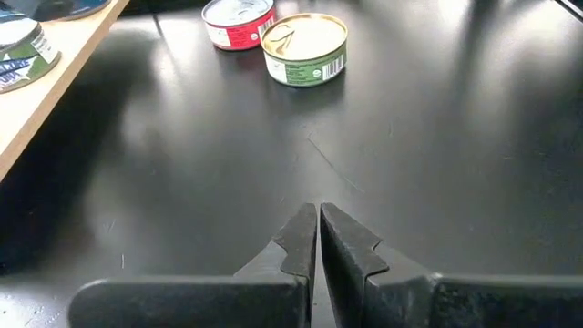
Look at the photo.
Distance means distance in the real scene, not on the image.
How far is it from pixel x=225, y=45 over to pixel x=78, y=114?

About 17.2cm

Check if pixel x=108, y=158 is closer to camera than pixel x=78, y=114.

Yes

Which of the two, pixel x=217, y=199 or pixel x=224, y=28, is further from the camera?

Pixel x=224, y=28

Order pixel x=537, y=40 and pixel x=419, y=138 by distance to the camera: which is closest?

Pixel x=419, y=138

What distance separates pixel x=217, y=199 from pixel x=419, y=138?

About 16.5cm

